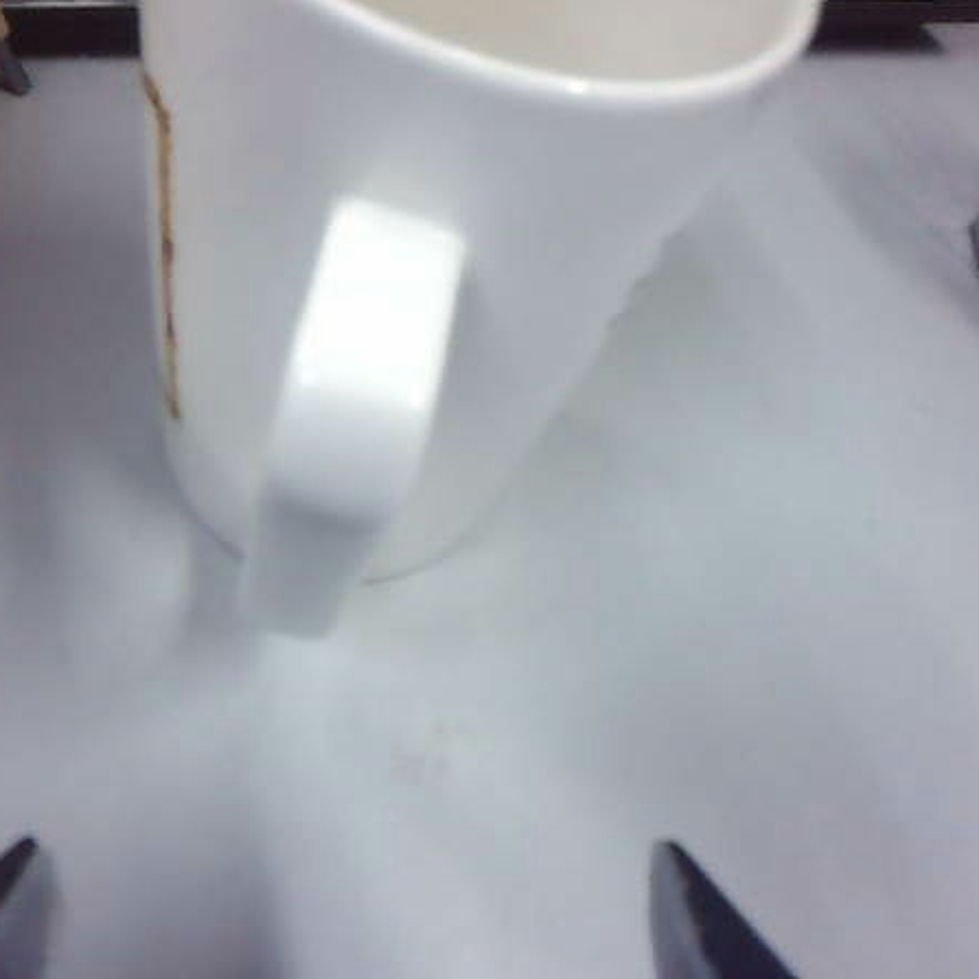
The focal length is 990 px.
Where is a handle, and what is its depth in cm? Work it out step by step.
Location: (360, 393)
Edges: (279, 404), (426, 440)
Span in the image = sqrt((426 - 279)**2 + (440 - 404)**2) = 151 px
Physical span ~ 1.5 cm
Distance from the camera = focal length * physical span / span in the image = 990 * 1.5 / 151 = 9.8 cm
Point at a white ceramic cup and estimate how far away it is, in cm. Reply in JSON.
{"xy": [432, 141], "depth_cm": 10.1}
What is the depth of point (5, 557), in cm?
18.3
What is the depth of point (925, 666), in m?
0.22
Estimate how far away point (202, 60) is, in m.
0.11
